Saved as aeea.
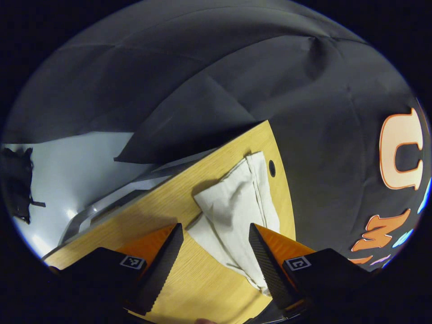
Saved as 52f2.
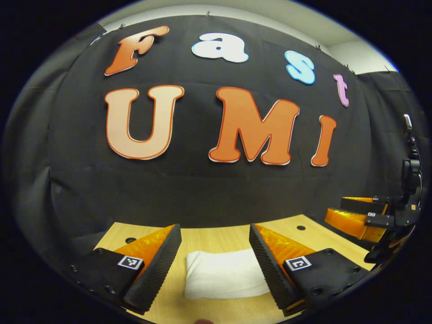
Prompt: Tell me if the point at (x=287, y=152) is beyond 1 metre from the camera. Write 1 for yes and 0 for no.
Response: 0

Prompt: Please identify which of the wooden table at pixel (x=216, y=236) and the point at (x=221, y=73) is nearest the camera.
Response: the point at (x=221, y=73)

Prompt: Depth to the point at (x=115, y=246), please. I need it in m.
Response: 0.400 metres

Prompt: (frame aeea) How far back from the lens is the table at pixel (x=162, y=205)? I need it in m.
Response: 0.112 metres

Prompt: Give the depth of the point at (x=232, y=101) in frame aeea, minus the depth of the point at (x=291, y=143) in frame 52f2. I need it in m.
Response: -0.226 metres

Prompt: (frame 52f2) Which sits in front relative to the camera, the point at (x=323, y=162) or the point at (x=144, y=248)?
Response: the point at (x=144, y=248)

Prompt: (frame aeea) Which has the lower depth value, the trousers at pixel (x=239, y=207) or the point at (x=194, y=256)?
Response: the point at (x=194, y=256)

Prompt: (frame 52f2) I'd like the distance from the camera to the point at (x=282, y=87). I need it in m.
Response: 0.509 metres

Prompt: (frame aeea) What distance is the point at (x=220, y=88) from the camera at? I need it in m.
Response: 0.313 metres

